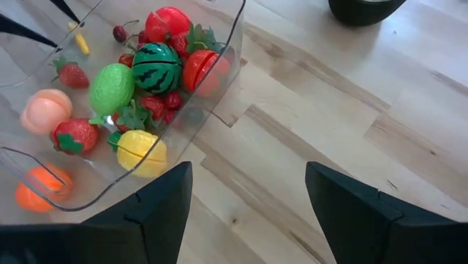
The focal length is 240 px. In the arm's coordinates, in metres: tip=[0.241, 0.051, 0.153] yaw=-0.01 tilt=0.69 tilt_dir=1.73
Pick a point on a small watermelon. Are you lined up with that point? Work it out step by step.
Small watermelon: at (156, 67)
Going straight down, the gripper lands at: (263, 194)
Gap right in the picture ≈ -0.115 m
Gap up in the picture ≈ 0.138 m
Picture right, in the arm's axes = (cos(yaw), sin(yaw)) = (cos(-0.01), sin(-0.01)) = (1.000, -0.010)
Picture up, in the arm's axes = (-sin(yaw), cos(yaw)) = (0.010, 1.000)
Move = gap right × picture right + gap up × picture up = -0.115 × (1.000, -0.010) + 0.138 × (0.010, 1.000) = (-0.114, 0.139) m
Target = tip + move = (0.241, 0.051) + (-0.114, 0.139) = (0.127, 0.190) m
Length of the move = √((-0.114)² + 0.139²) = 0.180 m
Lined up (within 0.02 m)? 0.180 ≥ 0.02, so no
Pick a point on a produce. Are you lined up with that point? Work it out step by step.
Produce: at (132, 143)
Going straight down, the gripper lands at: (263, 194)
Gap right in the picture ≈ -0.136 m
Gap up in the picture ≈ 0.050 m
Picture right, in the arm's axes = (cos(yaw), sin(yaw)) = (cos(-0.01), sin(-0.01)) = (1.000, -0.010)
Picture up, in the arm's axes = (-sin(yaw), cos(yaw)) = (0.010, 1.000)
Move = gap right × picture right + gap up × picture up = -0.136 × (1.000, -0.010) + 0.050 × (0.010, 1.000) = (-0.136, 0.051) m
Target = tip + move = (0.241, 0.051) + (-0.136, 0.051) = (0.105, 0.102) m
Length of the move = √((-0.136)² + 0.051²) = 0.145 m
Lined up (within 0.02 m)? 0.145 ≥ 0.02, so no
